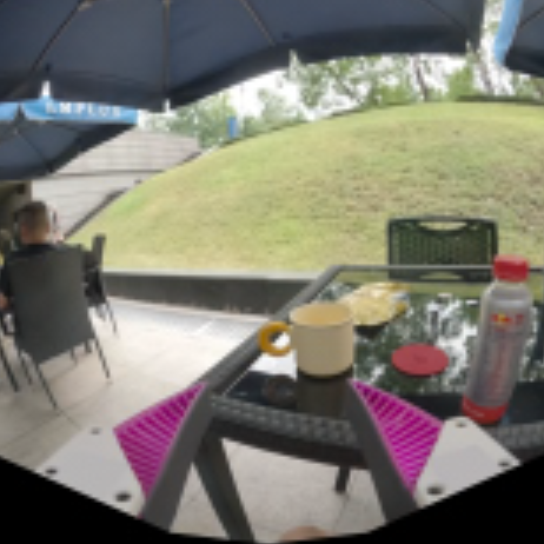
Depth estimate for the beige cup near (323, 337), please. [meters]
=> 0.40 m
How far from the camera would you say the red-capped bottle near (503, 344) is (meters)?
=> 0.22 m
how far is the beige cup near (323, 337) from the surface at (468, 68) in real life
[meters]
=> 4.83 m
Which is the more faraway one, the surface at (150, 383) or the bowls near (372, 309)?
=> The surface at (150, 383)
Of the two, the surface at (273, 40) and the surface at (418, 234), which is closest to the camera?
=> The surface at (418, 234)
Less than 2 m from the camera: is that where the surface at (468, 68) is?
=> Nope
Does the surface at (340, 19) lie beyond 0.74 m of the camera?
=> Yep
